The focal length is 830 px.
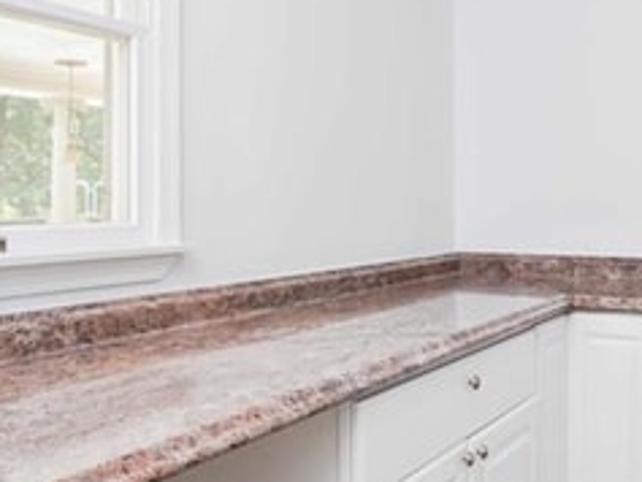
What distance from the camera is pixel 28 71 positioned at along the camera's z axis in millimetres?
1633

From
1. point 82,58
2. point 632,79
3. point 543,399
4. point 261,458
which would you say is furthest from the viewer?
point 632,79

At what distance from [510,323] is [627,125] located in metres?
1.19

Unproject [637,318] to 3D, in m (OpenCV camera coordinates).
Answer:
(0.88, 0.21, 2.23)

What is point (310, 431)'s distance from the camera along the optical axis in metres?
1.37

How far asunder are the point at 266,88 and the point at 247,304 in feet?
1.81

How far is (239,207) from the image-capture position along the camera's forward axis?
6.74ft

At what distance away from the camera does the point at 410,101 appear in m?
2.78

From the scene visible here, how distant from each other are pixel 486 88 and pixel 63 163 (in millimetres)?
1777

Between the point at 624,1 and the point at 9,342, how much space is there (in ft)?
7.27

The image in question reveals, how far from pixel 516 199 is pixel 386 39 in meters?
0.78

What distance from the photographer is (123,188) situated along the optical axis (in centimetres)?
179

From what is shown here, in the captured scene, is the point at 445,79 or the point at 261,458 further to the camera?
the point at 445,79

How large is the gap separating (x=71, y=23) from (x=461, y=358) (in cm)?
102

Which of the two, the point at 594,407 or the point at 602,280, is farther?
the point at 602,280

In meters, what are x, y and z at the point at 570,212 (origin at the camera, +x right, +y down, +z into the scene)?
(0.88, -0.10, 2.85)

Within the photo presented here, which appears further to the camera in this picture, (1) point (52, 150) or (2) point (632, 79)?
(2) point (632, 79)

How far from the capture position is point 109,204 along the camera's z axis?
1.79 metres

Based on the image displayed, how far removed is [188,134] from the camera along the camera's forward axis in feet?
6.22

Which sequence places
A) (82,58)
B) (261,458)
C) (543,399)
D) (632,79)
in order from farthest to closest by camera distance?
(632,79), (543,399), (82,58), (261,458)

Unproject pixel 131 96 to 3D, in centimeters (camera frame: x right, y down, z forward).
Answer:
(-39, -31, 178)

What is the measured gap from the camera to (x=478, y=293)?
2466 millimetres

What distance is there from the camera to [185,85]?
188 cm
